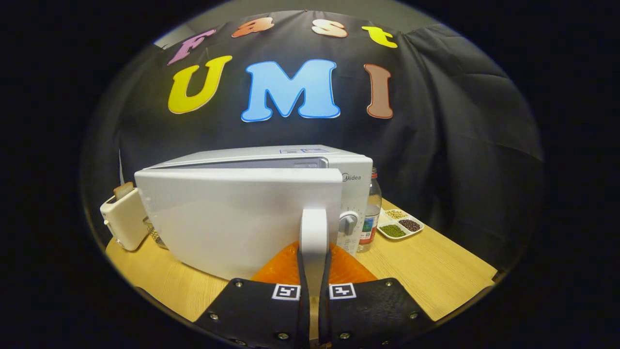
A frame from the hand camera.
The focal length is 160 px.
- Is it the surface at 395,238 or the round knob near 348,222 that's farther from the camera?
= surface at 395,238
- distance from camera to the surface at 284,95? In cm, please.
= 45.9
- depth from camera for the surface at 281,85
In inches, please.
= 17.5
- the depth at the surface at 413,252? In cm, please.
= 28.5
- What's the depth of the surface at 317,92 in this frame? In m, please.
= 0.473
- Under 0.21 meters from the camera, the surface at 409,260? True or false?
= false
